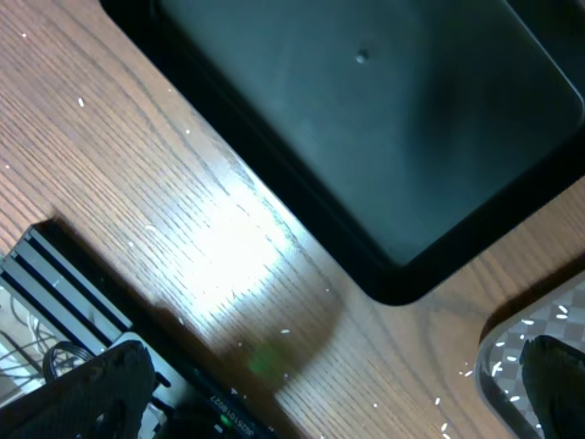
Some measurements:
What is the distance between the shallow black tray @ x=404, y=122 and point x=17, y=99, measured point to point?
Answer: Around 27.7 centimeters.
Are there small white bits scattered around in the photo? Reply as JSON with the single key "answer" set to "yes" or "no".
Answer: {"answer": "yes"}
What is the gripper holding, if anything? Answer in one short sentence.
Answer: The gripper is not holding anything.
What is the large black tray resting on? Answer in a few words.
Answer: on a wood-grain surface
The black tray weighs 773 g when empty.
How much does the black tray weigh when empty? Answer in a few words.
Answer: 773 g
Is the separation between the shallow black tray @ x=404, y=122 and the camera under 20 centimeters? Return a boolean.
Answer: False
